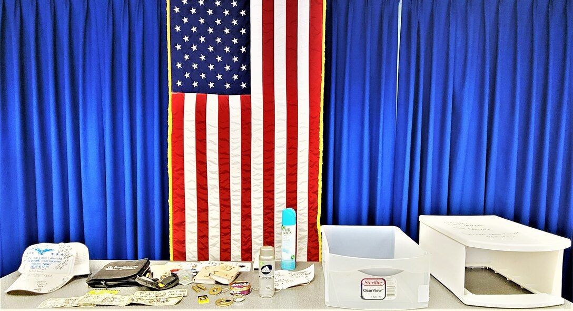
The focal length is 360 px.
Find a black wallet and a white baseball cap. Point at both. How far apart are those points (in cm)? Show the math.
Black wallet: pixel (118, 273), depth ≈ 114.3 cm
White baseball cap: pixel (50, 266), depth ≈ 121.1 cm
Difference across the image ≈ 26.1 cm
Depth difference = 121.1 − 114.3 = 6.8 cm
Straight-line distance = √(difference across the image² + depth difference²) = √(26.1² + 6.8²) = 27.0 cm
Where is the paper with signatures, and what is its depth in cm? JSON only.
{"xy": [293, 278], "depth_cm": 116.2}
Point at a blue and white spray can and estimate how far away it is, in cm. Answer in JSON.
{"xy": [288, 239], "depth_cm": 122.6}
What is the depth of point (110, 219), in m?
1.40
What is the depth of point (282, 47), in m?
1.31
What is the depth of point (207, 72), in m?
1.35
